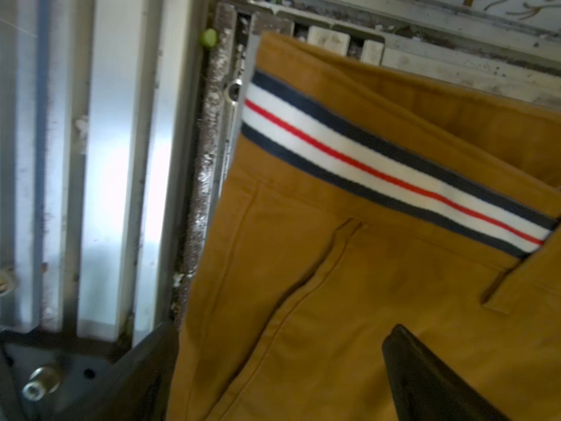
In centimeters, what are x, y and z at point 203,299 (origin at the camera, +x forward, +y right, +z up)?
(9.9, -3.2, -3.5)

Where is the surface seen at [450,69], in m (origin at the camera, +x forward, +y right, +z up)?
(0.128, 0.092, 0.072)

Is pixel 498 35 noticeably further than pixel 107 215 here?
Yes

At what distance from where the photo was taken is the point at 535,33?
0.151 m

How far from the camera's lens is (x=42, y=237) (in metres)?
0.115

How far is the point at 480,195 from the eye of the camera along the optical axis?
0.088m

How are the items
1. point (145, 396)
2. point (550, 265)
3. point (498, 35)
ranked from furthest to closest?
point (498, 35)
point (550, 265)
point (145, 396)

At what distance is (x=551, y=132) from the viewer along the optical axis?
87mm

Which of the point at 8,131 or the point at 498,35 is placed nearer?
the point at 8,131

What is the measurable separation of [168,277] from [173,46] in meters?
0.111

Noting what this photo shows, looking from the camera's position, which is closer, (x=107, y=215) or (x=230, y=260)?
(x=230, y=260)

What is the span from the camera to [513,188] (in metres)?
0.089

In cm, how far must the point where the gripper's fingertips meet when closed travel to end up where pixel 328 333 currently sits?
2.6

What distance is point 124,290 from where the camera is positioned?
0.125 m

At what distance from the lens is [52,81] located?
0.102 metres

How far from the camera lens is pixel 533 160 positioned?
0.298ft

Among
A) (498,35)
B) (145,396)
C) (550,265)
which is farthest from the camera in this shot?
(498,35)

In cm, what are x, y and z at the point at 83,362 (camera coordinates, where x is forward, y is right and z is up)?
(11.7, -9.9, -7.1)

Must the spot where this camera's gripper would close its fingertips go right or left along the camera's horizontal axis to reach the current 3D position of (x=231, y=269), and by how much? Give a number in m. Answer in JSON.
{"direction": "left", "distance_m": 0.017}

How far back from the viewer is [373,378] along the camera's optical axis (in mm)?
119

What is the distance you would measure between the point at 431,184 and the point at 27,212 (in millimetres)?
178

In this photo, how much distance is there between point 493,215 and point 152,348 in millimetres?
135

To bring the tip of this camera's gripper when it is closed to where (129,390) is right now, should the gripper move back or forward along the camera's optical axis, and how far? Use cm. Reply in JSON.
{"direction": "back", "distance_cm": 2.4}

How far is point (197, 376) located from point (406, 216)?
11.6 cm

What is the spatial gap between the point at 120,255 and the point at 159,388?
0.063 meters

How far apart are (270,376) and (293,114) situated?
106mm

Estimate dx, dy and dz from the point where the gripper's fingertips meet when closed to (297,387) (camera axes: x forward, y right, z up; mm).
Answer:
(16, 10, -30)
